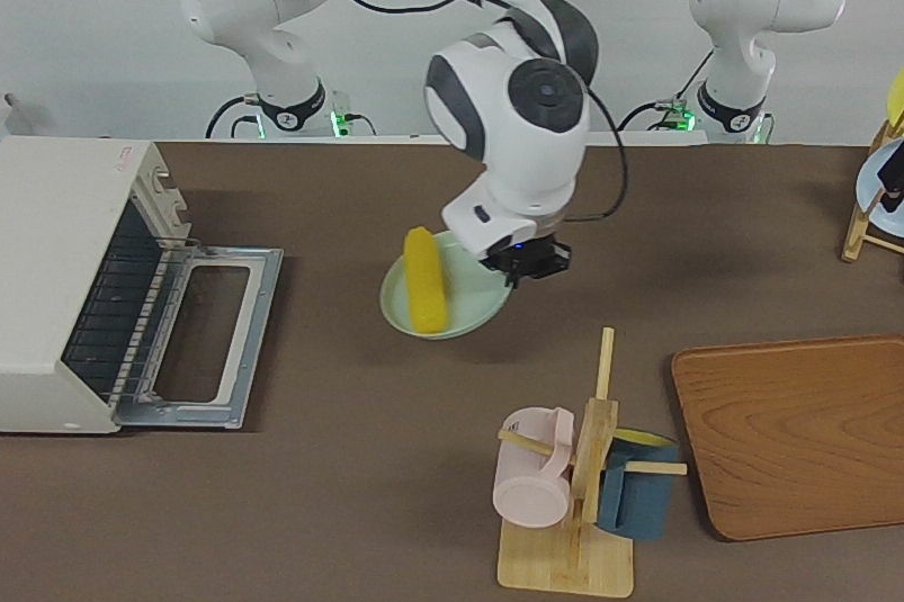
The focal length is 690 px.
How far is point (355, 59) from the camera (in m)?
1.825
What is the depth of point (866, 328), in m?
1.027
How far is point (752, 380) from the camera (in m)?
0.969
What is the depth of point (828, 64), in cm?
189.3
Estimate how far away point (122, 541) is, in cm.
83.8
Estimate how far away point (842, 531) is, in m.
0.852
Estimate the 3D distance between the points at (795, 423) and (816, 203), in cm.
42.2
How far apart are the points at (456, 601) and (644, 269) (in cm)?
55.7
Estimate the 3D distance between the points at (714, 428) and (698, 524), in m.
0.130
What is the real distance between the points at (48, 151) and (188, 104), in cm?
107.0
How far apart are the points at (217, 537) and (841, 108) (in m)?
1.960
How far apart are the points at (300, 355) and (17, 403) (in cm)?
33.2
